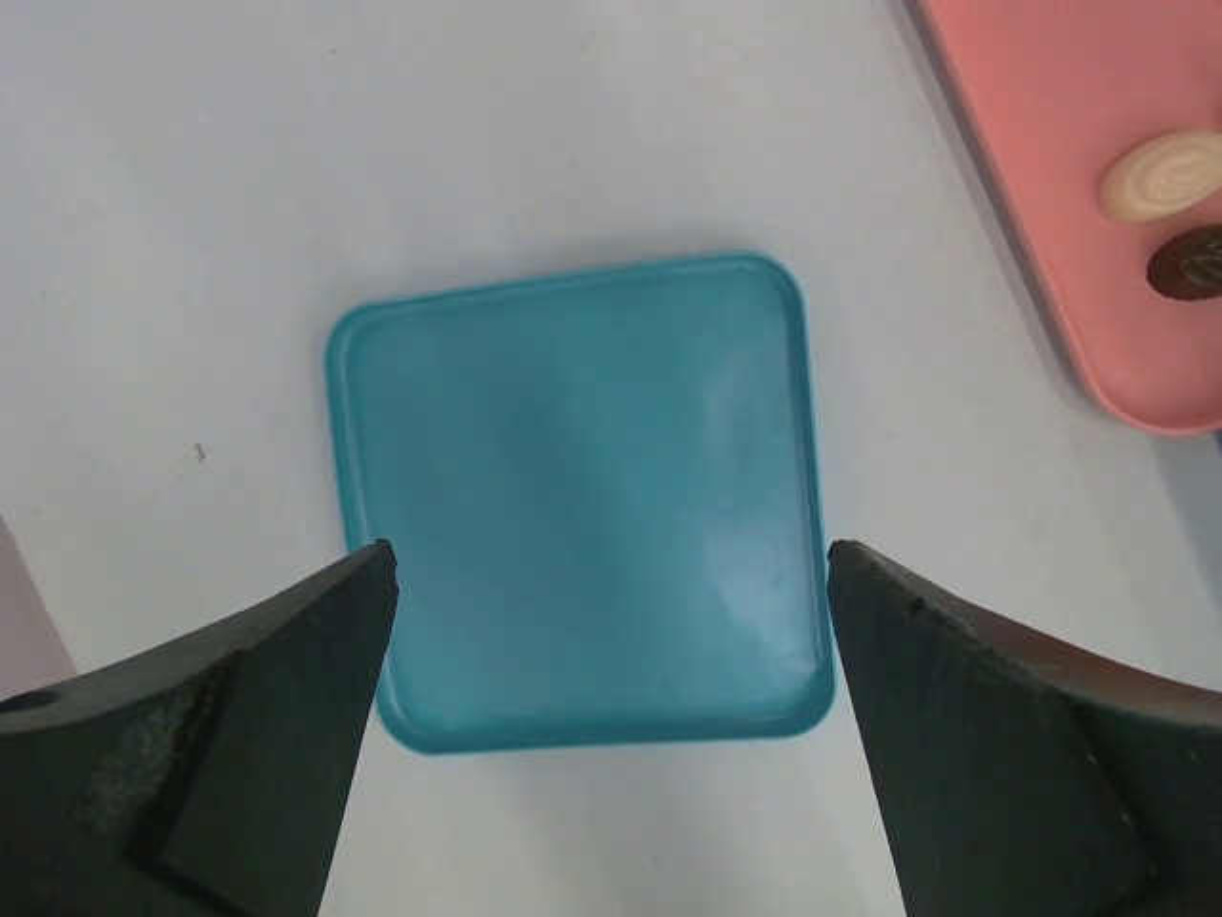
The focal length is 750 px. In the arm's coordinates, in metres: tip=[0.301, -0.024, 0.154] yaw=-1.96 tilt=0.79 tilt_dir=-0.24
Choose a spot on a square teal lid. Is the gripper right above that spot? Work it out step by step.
Square teal lid: pixel (579, 449)
Going straight down, the gripper lands at: (666, 471)
Gap right in the picture ≈ -0.034 m
Gap up in the picture ≈ 0.009 m
Picture right, in the arm's axes = (cos(yaw), sin(yaw)) = (cos(-1.96), sin(-1.96)) = (-0.379, -0.925)
Picture up, in the arm's axes = (-sin(yaw), cos(yaw)) = (0.925, -0.379)
Move = gap right × picture right + gap up × picture up = -0.034 × (-0.379, -0.925) + 0.009 × (0.925, -0.379) = (0.021, 0.028) m
Goal = tip + move = (0.301, -0.024) + (0.021, 0.028) = (0.322, 0.004) m
Length of the move = √(0.021² + 0.028²) = 0.035 m
Lined up (within 0.02 m)? 0.035 ≥ 0.02, so no
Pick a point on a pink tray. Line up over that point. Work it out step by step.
Pink tray: pixel (1066, 81)
Going straight down, the gripper lands at: (666, 471)
Gap right in the picture ≈ 0.137 m
Gap up in the picture ≈ 0.135 m
Picture right, in the arm's axes = (cos(yaw), sin(yaw)) = (cos(-1.96), sin(-1.96)) = (-0.379, -0.925)
Picture up, in the arm's axes = (-sin(yaw), cos(yaw)) = (0.925, -0.379)
Move = gap right × picture right + gap up × picture up = 0.137 × (-0.379, -0.925) + 0.135 × (0.925, -0.379) = (0.073, -0.178) m
Goal = tip + move = (0.301, -0.024) + (0.073, -0.178) = (0.374, -0.202) m
Length of the move = √(0.073² + (-0.178)²) = 0.192 m
Lined up to begin with (within 0.02 m)? 0.192 ≥ 0.02, so no
